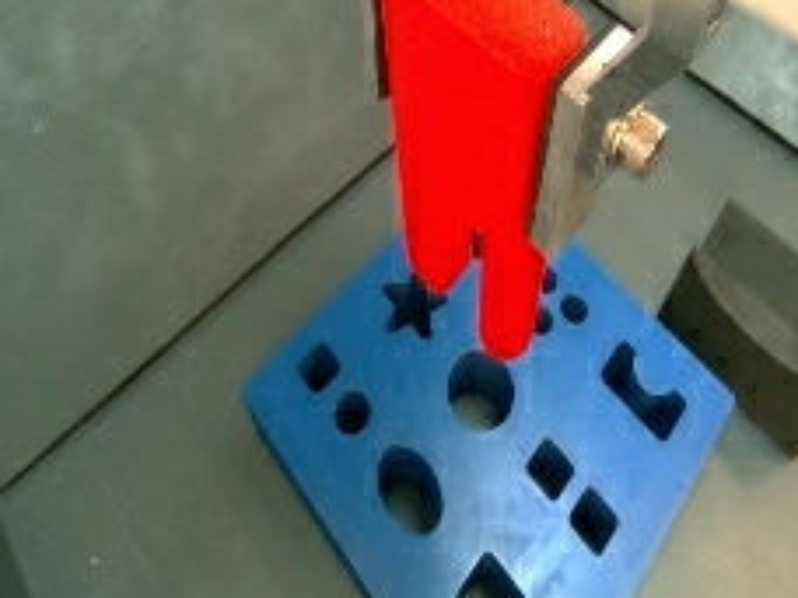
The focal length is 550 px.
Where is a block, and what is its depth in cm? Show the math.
Location: (502, 519)
Edge pixels: (361, 590), (643, 308)
Apparent size = √((643 − 361)² + (590 − 308)²) = 399 px
True size ≈ 23.3 cm
Distance from the camera = focal length × true size / apparent size = 550 × 23.3 / 399 = 32.1 cm
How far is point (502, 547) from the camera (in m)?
0.311
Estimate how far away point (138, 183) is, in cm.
38.6
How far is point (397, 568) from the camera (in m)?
0.303
